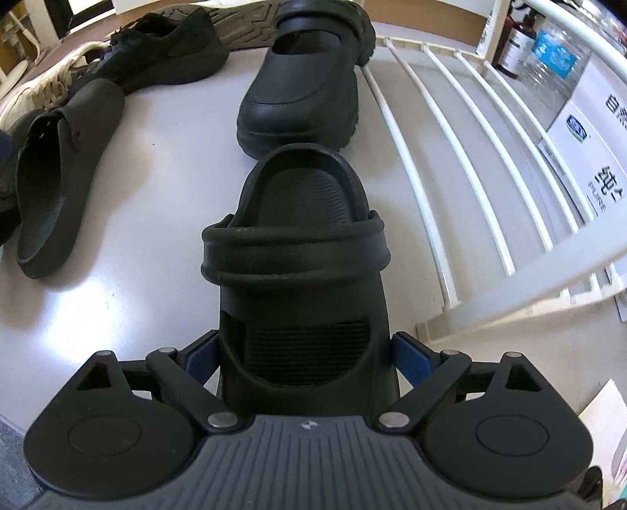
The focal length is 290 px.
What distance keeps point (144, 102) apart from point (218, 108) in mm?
138

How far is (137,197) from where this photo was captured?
0.253 m

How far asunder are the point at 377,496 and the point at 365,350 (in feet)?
0.224

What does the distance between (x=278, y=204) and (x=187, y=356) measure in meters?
0.093

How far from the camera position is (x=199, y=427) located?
0.175ft

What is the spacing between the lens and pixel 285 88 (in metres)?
0.199

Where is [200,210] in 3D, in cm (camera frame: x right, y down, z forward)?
(-10.2, -5.1, 24.7)

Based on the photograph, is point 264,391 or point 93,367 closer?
point 93,367

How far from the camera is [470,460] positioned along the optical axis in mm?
40

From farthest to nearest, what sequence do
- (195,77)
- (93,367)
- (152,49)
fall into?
(195,77)
(152,49)
(93,367)

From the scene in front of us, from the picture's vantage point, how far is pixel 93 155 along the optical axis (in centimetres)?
23.3

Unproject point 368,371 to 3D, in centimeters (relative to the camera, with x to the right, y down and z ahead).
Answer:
(2.0, 3.9, 10.1)

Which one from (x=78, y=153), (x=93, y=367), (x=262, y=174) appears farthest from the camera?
(x=78, y=153)

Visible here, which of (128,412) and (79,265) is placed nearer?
(128,412)

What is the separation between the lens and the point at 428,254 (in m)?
0.235

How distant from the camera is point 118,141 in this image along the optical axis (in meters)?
0.289

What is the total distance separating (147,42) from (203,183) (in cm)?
25.0

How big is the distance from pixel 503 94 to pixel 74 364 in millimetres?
698

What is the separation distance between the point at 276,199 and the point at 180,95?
1.017ft

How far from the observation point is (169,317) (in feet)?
0.683

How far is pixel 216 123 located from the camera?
11.63 inches

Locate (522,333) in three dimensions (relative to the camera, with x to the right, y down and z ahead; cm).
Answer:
(19.0, 6.1, 20.8)

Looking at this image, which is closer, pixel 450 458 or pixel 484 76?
pixel 450 458
